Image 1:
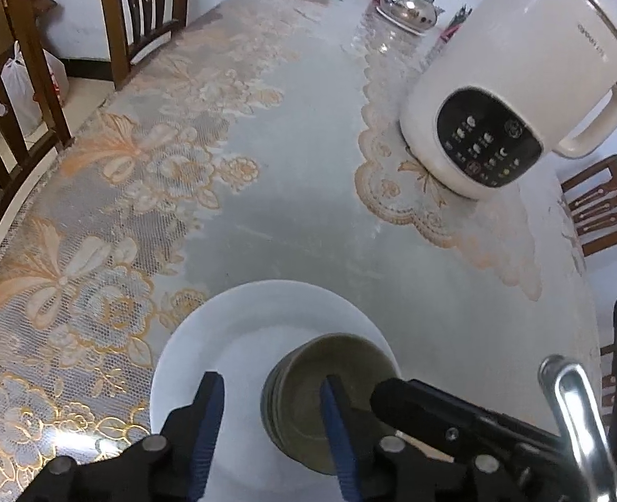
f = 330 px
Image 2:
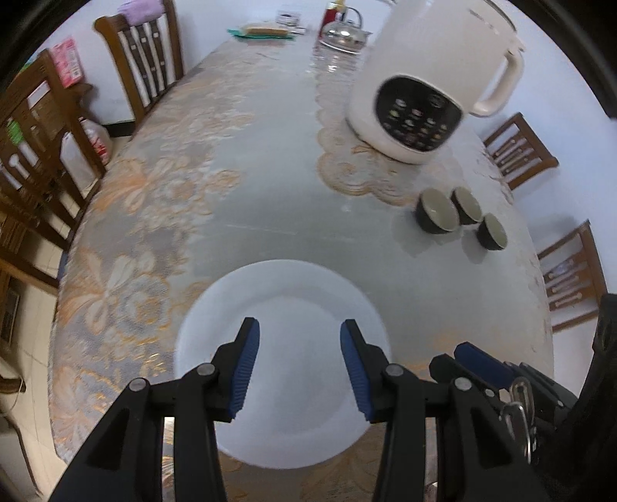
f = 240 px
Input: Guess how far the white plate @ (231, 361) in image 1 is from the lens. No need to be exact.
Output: About 167 mm
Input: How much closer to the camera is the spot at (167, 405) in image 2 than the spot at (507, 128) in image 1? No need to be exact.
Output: 186 mm
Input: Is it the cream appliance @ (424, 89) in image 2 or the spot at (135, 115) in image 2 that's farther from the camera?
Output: The spot at (135, 115) in image 2
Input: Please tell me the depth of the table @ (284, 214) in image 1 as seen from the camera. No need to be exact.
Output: About 250 mm
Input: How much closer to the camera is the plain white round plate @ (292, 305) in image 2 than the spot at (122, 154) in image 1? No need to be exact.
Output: 46 mm
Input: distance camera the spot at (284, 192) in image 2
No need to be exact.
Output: About 233 mm
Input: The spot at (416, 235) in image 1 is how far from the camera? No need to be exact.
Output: About 294 mm
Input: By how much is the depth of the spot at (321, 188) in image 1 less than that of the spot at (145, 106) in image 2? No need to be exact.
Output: 267 mm
